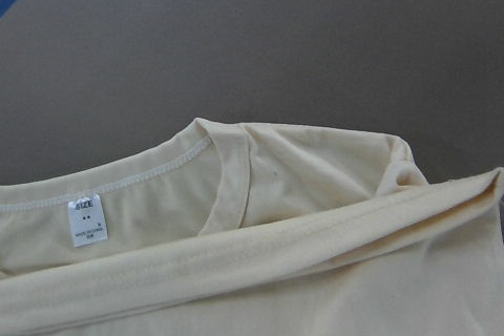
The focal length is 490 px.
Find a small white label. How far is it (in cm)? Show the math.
Pixel: (86, 214)
Opposite edges: (82, 197), (91, 242)
Size in pixels = √((91 − 82)² + (242 − 197)²) = 46 px
Real size ≈ 2.7 cm
Distance = focal length × real size ÷ size in pixels = 490 × 2.7 ÷ 46 = 28.8 cm
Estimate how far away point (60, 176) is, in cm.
28.7
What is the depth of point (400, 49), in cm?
27.5
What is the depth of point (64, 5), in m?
0.30
